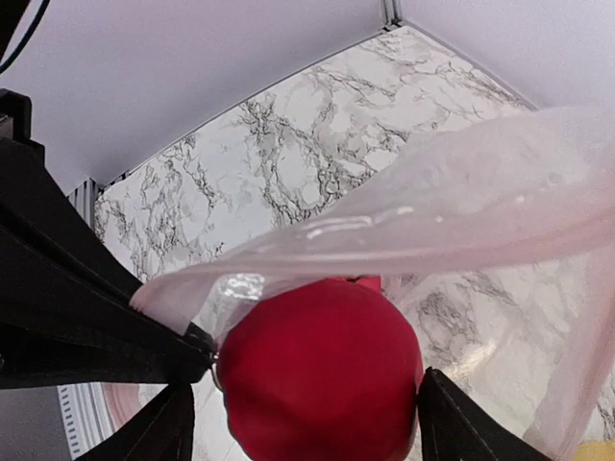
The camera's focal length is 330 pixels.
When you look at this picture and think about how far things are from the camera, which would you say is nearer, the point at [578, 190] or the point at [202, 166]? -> the point at [578, 190]
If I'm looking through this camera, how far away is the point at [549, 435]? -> The depth is 21.2 cm.
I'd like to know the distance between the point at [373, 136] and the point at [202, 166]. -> roughly 26.6 cm
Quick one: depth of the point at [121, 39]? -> Its depth is about 44.0 cm.
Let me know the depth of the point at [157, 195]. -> Somewhere near 50.6 cm.
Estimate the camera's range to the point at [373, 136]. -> Somewhere near 43.4 cm.
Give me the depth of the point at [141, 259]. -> Roughly 45.2 cm.
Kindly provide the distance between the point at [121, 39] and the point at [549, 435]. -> Somewhere around 78.3 cm.
